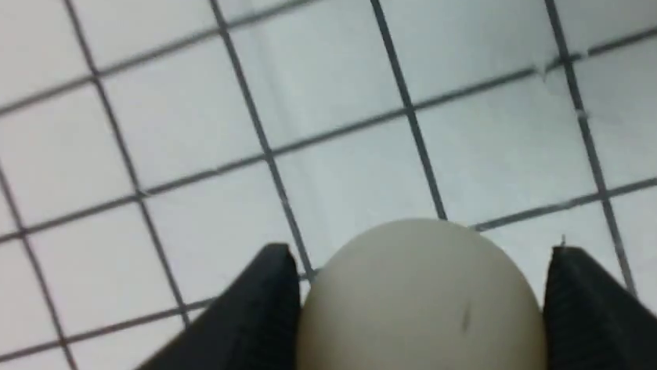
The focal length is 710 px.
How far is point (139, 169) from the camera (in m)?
0.21
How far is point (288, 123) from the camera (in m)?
0.20
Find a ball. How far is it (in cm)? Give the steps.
Location: (424, 321)
Edge pixels: (304, 308), (539, 308)
Apparent span = 539 - 304 = 235 px
Physical span ~ 3.5 cm
Distance from the camera = focal length * physical span / apparent span = 710 * 3.5 / 235 = 10.6 cm
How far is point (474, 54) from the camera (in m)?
0.19
